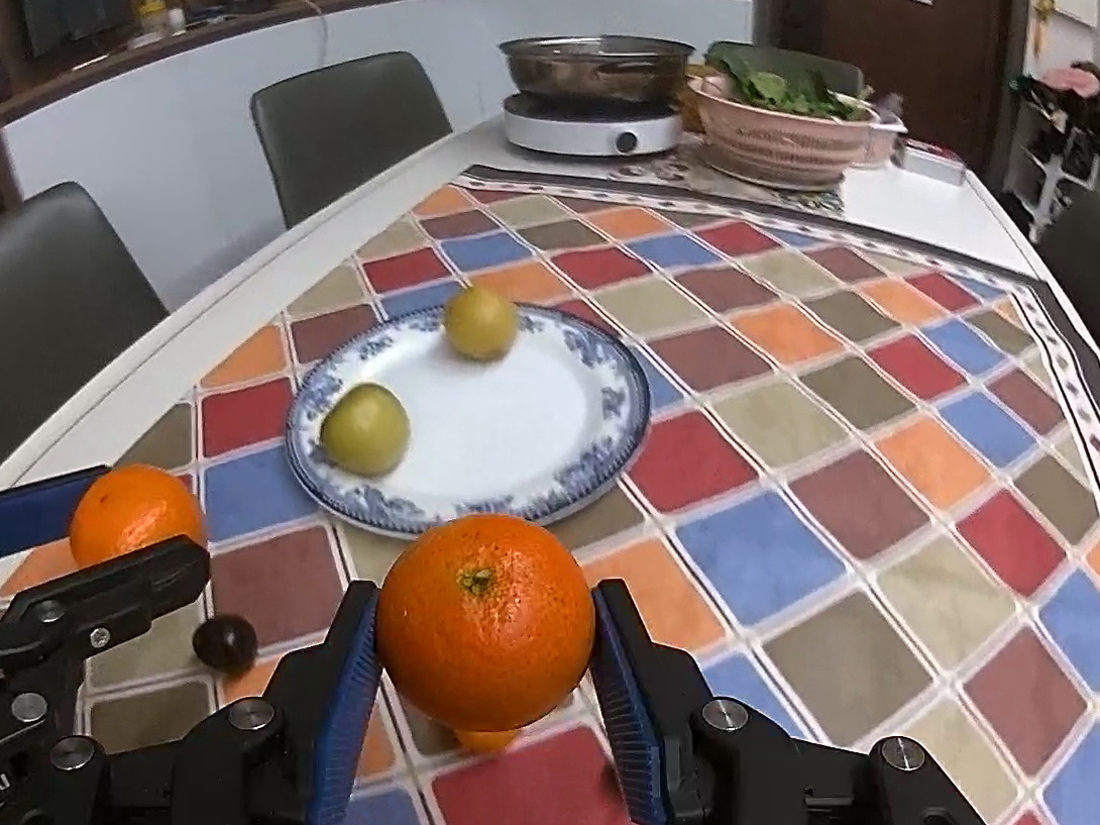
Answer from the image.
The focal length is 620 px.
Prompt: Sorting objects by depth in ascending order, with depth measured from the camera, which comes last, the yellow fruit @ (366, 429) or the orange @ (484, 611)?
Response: The yellow fruit

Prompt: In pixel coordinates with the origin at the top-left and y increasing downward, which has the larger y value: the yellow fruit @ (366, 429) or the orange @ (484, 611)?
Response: The orange

